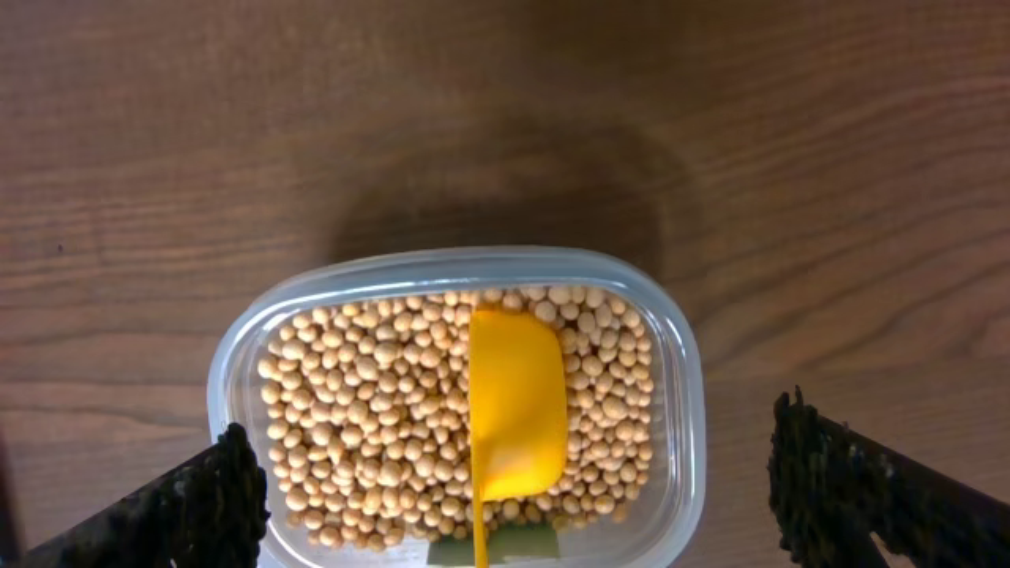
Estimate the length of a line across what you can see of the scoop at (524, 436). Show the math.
Actual size: about 3.0 cm
Edges: (472, 438), (565, 435)
Size in pixels = sqrt((565 - 472)^2 + (438 - 435)^2) = 93 px
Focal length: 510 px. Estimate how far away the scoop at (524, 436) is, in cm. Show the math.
Distance from the camera = focal length * actual size / size in pixels = 510 * 3.0 / 93 = 16.5 cm
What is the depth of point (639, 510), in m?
0.18
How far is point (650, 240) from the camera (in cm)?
22.8
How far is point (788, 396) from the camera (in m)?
0.24
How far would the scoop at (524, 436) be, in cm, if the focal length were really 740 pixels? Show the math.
Distance from the camera = focal length * actual size / size in pixels = 740 * 3.0 / 93 = 23.9 cm
